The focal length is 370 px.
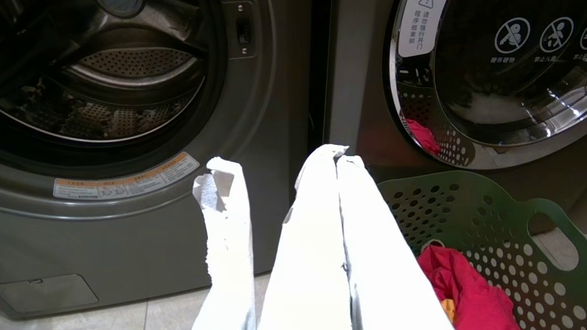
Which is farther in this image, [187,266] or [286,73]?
[187,266]

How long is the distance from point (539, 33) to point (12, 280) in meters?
1.008

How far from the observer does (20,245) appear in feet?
2.085

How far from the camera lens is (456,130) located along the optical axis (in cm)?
64.2

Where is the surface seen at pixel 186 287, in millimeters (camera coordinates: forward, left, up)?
(808, 241, -273)

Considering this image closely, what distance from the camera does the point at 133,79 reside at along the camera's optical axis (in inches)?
40.50

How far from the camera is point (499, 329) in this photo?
58.5 centimetres

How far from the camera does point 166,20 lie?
0.996 metres

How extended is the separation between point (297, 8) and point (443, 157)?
14.78 inches

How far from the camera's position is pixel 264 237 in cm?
77.7

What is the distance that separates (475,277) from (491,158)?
0.746ft

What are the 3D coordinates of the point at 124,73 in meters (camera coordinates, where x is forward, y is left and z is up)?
(1.020, 0.461, 0.246)

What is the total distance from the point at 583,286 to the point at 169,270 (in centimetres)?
72.4

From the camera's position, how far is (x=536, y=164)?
0.743m

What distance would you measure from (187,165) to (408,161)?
0.399 m

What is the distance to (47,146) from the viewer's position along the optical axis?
620 millimetres

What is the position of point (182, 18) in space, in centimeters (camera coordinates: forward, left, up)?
(100.5, 29.8, 38.9)

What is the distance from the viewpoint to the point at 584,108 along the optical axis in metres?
0.675

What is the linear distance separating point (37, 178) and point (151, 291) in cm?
33.7

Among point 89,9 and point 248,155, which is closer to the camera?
point 248,155
